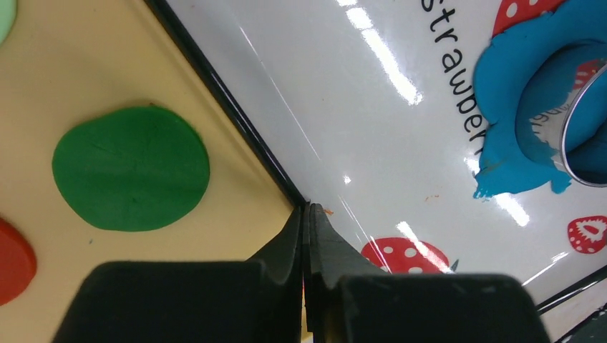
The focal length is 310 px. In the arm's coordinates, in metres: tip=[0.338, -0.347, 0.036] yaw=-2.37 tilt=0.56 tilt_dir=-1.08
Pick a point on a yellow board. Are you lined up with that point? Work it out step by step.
Yellow board: at (94, 61)
Going straight down, the gripper lands at: (303, 198)
Gap right in the picture ≈ -0.086 m
Gap up in the picture ≈ 0.068 m
Picture right, in the arm's axes = (cos(yaw), sin(yaw)) = (cos(-2.37), sin(-2.37)) = (-0.717, -0.697)
Picture up, in the arm's axes = (-sin(yaw), cos(yaw)) = (0.697, -0.717)
Move = gap right × picture right + gap up × picture up = -0.086 × (-0.717, -0.697) + 0.068 × (0.697, -0.717) = (0.109, 0.011) m
New position = tip + move = (0.338, -0.347) + (0.109, 0.011) = (0.447, -0.336) m
Length of the move = √(0.109² + 0.011²) = 0.110 m
Lined up (within 0.02 m)? 0.110 ≥ 0.02, so no
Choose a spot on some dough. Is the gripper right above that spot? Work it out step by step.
Dough: at (132, 157)
Going straight down, the gripper lands at: (303, 198)
Gap right in the picture ≈ -0.078 m
Gap up in the picture ≈ 0.027 m
Picture right, in the arm's axes = (cos(yaw), sin(yaw)) = (cos(-2.37), sin(-2.37)) = (-0.717, -0.697)
Picture up, in the arm's axes = (-sin(yaw), cos(yaw)) = (0.697, -0.717)
Move = gap right × picture right + gap up × picture up = -0.078 × (-0.717, -0.697) + 0.027 × (0.697, -0.717) = (0.075, 0.035) m
New position = tip + move = (0.338, -0.347) + (0.075, 0.035) = (0.413, -0.312) m
Length of the move = √(0.075² + 0.035²) = 0.083 m
Lined up (within 0.02 m)? 0.083 ≥ 0.02, so no
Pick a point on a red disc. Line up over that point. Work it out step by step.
Red disc: at (18, 257)
Going straight down, the gripper lands at: (303, 198)
Gap right in the picture ≈ -0.137 m
Gap up in the picture ≈ -0.019 m
Picture right, in the arm's axes = (cos(yaw), sin(yaw)) = (cos(-2.37), sin(-2.37)) = (-0.717, -0.697)
Picture up, in the arm's axes = (-sin(yaw), cos(yaw)) = (0.697, -0.717)
Move = gap right × picture right + gap up × picture up = -0.137 × (-0.717, -0.697) + (-0.019) × (0.697, -0.717) = (0.085, 0.109) m
New position = tip + move = (0.338, -0.347) + (0.085, 0.109) = (0.423, -0.238) m
Length of the move = √(0.085² + 0.109²) = 0.138 m
Already lined up (within 0.02 m)? 0.138 ≥ 0.02, so no
